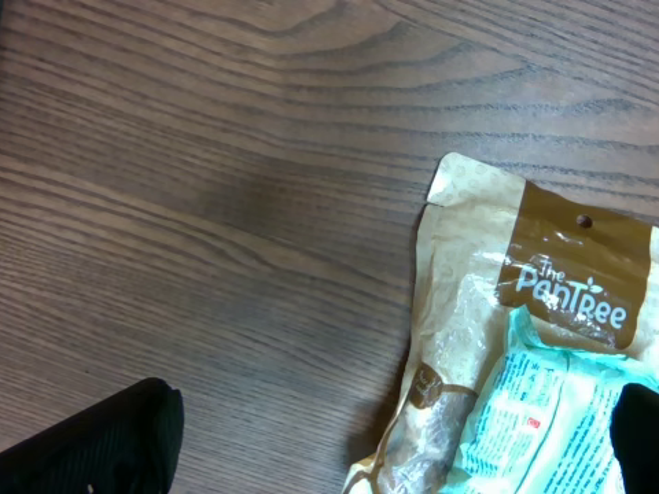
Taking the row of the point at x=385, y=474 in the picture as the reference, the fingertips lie above it.
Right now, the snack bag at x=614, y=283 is 6.2 in from the gripper tips.
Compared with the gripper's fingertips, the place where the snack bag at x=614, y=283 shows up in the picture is higher.
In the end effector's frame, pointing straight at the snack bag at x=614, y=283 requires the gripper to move down.
